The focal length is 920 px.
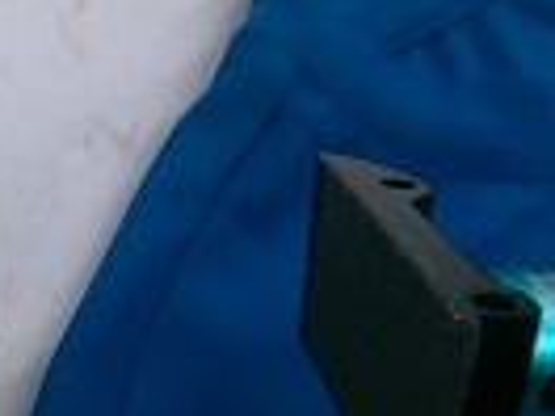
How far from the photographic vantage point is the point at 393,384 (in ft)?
0.291

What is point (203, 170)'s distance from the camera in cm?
13.1

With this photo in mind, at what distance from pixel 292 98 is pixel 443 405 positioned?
0.070 meters

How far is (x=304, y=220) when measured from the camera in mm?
138

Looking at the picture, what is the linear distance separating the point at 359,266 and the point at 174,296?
3.5 cm

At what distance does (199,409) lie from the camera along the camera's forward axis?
0.116 meters

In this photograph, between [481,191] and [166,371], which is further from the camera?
[481,191]

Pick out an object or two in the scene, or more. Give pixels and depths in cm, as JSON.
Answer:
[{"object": "shirt", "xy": [540, 52], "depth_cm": 17.9}]

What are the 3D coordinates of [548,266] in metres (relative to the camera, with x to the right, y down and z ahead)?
(0.040, 0.009, 0.151)

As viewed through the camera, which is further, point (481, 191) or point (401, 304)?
point (481, 191)

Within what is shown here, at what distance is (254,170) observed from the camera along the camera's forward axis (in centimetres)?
13.6

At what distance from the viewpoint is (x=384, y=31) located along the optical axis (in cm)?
16.5

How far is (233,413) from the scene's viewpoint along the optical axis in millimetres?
118

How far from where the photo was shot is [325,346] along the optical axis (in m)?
0.108

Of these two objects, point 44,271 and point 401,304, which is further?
point 44,271

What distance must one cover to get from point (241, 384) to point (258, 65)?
0.048m

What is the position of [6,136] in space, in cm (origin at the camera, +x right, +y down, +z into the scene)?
(-3.9, -1.1, 12.9)

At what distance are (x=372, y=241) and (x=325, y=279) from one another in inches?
0.50
